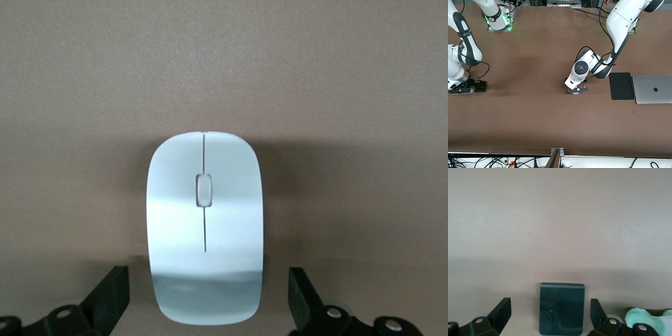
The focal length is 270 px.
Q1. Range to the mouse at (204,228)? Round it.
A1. Close to 0.13 m.

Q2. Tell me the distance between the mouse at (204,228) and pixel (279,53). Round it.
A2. ~0.09 m

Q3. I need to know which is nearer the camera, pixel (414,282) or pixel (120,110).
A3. Looks like pixel (120,110).

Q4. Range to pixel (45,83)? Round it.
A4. Depth: 0.14 m.

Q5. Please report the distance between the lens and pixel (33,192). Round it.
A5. Maybe 0.15 m.

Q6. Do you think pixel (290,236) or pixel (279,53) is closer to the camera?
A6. Going with pixel (279,53).

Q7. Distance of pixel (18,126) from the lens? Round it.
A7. That's 0.14 m.

